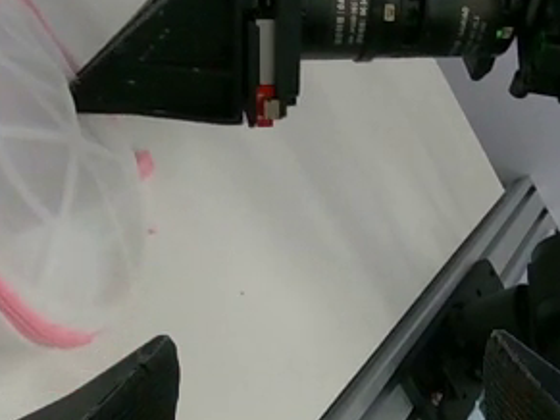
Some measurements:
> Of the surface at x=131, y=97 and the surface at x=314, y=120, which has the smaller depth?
the surface at x=131, y=97
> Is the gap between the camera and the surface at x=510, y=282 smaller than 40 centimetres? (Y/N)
N
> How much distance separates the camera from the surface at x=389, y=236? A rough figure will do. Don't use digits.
sixty centimetres
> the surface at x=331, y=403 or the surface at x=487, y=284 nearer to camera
the surface at x=331, y=403
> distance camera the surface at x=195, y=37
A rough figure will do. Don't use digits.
thirty-four centimetres
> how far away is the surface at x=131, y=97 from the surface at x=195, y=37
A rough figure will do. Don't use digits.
four centimetres
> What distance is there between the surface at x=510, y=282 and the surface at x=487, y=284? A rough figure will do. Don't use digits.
seven centimetres
